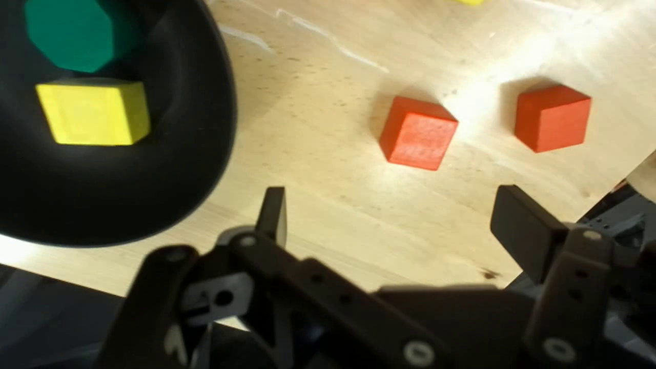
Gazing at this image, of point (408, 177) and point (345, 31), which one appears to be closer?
point (345, 31)

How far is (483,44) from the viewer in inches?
9.31

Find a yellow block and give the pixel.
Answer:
(87,115)

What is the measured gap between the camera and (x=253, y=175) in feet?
0.88

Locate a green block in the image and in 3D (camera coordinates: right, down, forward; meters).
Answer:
[69, 35], at (-0.121, -0.071, 0.175)

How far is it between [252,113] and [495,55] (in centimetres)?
16.1

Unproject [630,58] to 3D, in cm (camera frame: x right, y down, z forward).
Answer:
(20.0, -8.5, 25.1)

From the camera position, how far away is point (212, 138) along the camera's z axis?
207 millimetres

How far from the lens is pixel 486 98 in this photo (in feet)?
0.84

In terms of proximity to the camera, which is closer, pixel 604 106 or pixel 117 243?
pixel 117 243

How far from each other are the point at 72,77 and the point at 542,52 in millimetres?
288

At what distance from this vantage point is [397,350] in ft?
0.22

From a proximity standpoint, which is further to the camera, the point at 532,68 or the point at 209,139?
the point at 532,68

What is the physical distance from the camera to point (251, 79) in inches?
9.22

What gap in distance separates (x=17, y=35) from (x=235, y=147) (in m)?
0.13

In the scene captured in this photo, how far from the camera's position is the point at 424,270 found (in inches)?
13.38

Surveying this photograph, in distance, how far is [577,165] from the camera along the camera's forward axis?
0.29m

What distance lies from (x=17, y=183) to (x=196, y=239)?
117mm

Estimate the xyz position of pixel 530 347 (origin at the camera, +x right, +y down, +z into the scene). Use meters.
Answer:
(0.036, 0.029, 0.068)
